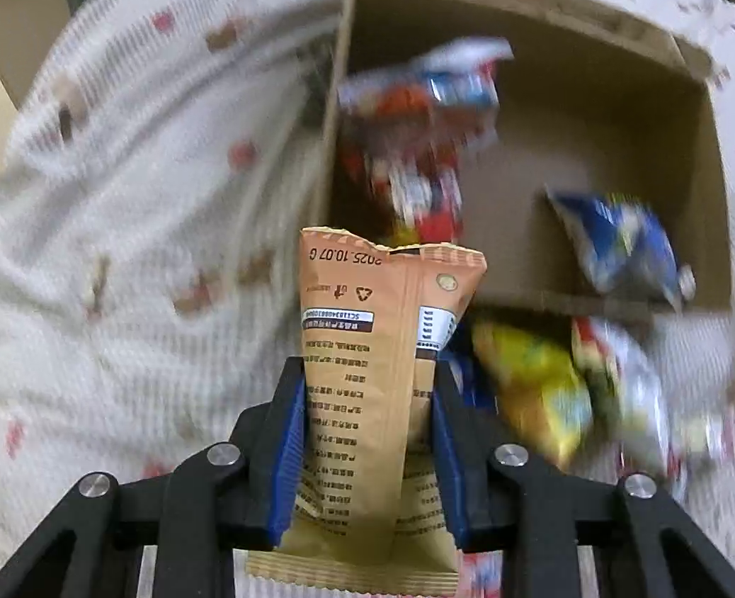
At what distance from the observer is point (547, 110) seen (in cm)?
32.6

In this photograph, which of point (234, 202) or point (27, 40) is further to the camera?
point (27, 40)

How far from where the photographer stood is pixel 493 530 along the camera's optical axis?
0.068 meters

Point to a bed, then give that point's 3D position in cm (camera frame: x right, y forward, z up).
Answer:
[115, 205], at (-19.2, 28.6, 6.8)

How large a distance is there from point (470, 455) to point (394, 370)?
3.2 cm

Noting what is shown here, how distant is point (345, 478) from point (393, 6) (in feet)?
0.866

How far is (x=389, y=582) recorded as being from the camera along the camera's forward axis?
0.102 metres

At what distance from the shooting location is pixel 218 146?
314 millimetres

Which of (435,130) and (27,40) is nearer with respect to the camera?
(435,130)

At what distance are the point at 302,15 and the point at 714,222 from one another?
1.363ft

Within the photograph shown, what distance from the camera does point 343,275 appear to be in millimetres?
117

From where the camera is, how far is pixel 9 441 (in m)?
0.182

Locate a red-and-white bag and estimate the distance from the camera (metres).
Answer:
(426, 197), 0.252 metres

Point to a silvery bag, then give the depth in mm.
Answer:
(631,395), 208 mm

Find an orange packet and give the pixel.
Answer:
(377, 374)

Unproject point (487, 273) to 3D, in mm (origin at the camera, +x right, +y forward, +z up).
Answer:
(86, 303, 17)

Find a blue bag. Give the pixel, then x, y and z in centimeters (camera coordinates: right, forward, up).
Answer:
[618, 246], at (16.7, 25.5, 3.2)

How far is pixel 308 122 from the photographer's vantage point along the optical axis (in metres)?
0.336

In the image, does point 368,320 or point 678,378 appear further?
point 678,378

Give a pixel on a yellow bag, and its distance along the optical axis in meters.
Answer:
(532, 388), 0.223 meters

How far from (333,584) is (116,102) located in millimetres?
386

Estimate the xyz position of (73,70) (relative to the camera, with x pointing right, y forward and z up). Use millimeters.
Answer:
(-262, 280, 195)

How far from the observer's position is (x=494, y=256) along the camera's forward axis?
12.06 inches
